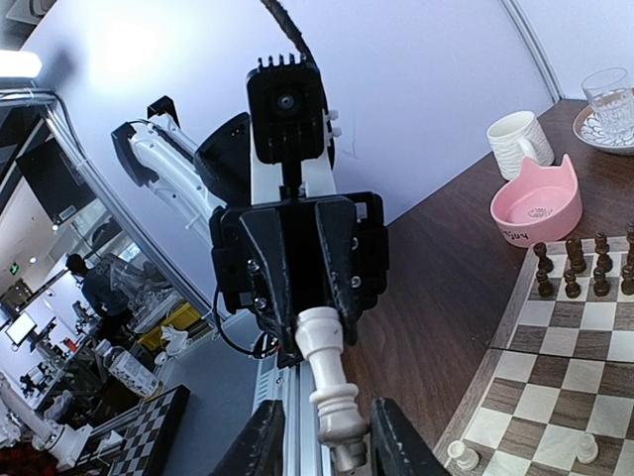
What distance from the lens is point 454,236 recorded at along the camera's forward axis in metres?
0.494

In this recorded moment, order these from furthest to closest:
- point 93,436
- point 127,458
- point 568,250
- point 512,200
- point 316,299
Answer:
point 93,436 > point 127,458 > point 512,200 > point 568,250 > point 316,299

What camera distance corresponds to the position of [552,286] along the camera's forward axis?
265mm

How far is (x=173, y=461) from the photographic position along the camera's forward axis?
0.435m

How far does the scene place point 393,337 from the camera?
40.7 centimetres

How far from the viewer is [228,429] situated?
43.8 cm

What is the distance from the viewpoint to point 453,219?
535 mm

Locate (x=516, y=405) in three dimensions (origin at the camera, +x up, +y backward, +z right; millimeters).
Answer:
(-132, -209, 152)

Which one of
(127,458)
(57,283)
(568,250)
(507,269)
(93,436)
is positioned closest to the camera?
(568,250)

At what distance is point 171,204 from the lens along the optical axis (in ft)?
1.490

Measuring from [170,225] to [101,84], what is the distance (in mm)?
365

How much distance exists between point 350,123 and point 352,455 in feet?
2.120

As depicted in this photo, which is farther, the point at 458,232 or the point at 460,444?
the point at 458,232

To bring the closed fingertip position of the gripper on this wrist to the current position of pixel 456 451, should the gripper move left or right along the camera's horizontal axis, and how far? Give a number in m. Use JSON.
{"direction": "right", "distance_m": 0.091}

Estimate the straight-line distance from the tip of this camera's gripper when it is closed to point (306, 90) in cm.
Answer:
13.7

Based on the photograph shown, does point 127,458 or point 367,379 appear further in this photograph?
point 127,458

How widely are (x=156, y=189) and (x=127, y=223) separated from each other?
336 millimetres

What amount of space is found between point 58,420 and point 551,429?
280.5 centimetres

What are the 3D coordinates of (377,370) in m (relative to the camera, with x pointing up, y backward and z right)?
(-0.162, -0.377, 0.067)

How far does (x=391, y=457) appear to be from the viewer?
6.8cm

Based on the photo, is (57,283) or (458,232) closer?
(458,232)

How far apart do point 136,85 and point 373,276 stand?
0.669m

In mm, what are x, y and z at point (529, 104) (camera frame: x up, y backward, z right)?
(312, -660, 498)

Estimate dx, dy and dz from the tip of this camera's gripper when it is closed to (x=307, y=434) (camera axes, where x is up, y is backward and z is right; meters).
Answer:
(-0.181, -0.257, -0.018)

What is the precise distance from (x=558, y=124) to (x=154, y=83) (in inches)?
32.60

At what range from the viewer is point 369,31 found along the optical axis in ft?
1.951

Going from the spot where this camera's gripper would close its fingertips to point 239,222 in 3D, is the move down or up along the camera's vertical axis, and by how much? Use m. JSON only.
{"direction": "up", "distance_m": 0.061}
